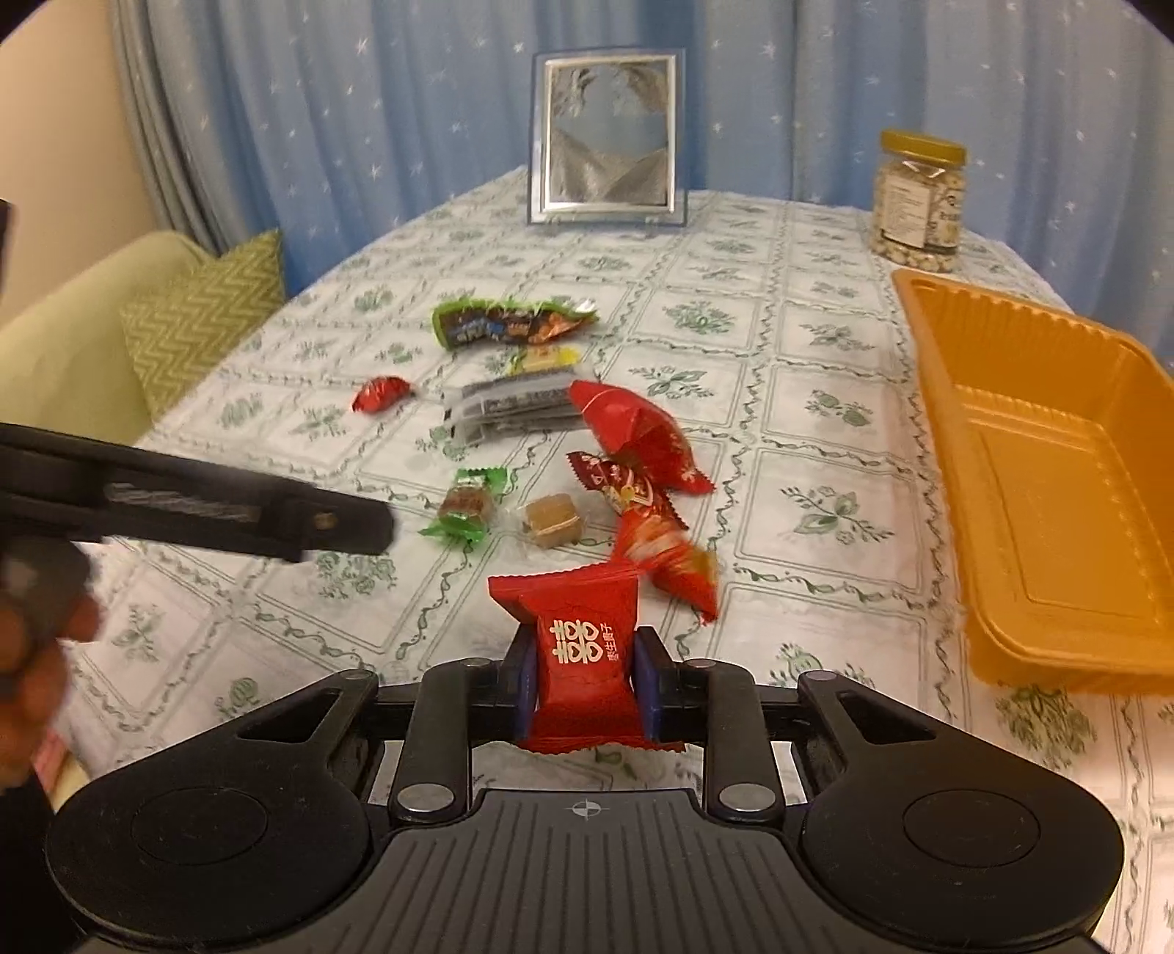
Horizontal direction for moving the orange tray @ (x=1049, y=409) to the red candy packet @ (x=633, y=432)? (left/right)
left

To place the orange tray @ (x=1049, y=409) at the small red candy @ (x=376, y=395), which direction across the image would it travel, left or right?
left

